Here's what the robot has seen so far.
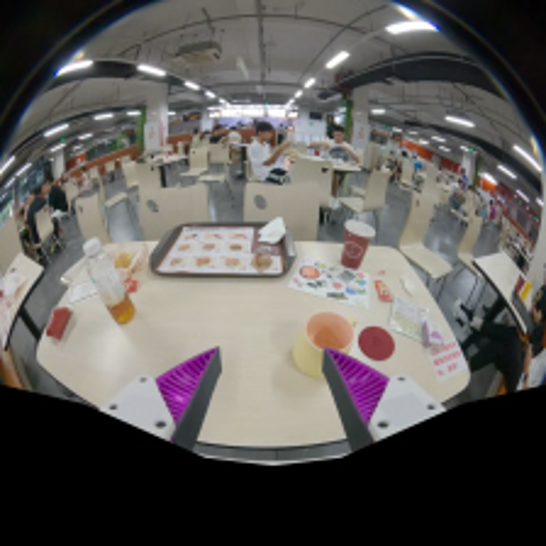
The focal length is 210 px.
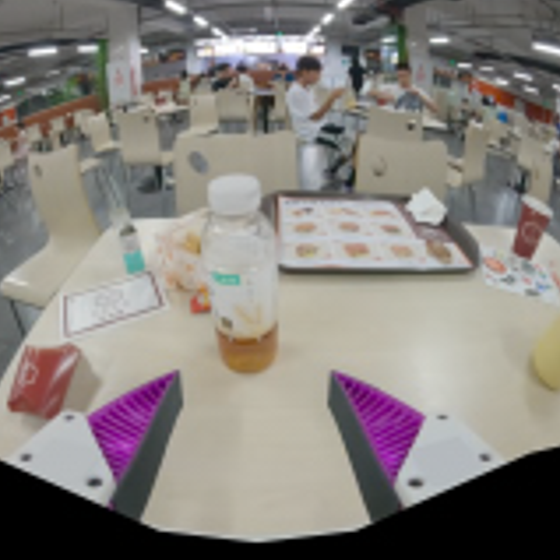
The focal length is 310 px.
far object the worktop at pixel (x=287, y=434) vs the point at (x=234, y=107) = point at (x=234, y=107)
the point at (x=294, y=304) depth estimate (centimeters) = 42.7
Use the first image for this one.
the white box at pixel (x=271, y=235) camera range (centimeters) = 68.9
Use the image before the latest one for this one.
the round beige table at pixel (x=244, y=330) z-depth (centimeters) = 42.3
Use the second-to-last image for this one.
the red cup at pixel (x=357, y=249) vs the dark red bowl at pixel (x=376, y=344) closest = dark red bowl
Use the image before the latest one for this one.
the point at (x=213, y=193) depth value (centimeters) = 337.5
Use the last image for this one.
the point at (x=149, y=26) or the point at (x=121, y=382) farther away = point at (x=149, y=26)
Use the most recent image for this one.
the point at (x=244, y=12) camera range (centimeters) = 521.4
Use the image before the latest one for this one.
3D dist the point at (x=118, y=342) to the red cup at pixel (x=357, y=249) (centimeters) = 64.7
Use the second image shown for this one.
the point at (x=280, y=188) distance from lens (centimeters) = 82.8
